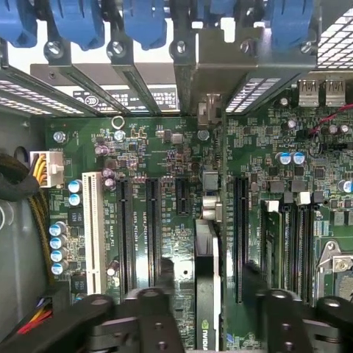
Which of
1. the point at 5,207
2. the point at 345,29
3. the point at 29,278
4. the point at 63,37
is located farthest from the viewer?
the point at 29,278

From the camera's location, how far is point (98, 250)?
0.201 metres

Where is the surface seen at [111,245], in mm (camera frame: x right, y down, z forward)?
(-46, 49, 208)

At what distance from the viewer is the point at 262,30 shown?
0.091 m

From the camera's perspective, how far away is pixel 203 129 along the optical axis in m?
0.202

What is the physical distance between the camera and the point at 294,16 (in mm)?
79

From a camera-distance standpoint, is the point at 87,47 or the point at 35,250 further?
the point at 35,250

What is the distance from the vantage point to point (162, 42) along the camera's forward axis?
91 millimetres

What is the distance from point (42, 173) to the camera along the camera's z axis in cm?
18.3

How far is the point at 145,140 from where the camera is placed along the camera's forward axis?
0.206 m

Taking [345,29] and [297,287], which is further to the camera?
[297,287]

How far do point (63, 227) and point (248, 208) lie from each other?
0.433ft

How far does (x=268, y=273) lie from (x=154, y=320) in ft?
0.463

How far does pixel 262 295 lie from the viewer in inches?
4.11

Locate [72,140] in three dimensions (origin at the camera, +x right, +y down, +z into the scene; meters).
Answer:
(-0.072, -0.025, 0.207)

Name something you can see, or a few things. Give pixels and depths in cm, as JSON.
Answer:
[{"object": "green motherboard", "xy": [152, 148], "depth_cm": 20.6}, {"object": "gpu", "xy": [207, 243], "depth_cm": 14.0}]

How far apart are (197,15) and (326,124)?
14.6cm

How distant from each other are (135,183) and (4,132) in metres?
0.084
